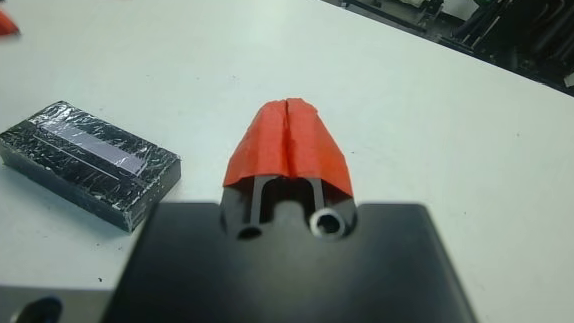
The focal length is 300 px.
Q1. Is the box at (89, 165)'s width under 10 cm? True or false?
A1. true

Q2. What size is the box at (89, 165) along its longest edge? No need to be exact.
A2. About 11 cm.

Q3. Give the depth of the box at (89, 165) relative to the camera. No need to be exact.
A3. Somewhere near 20 cm.

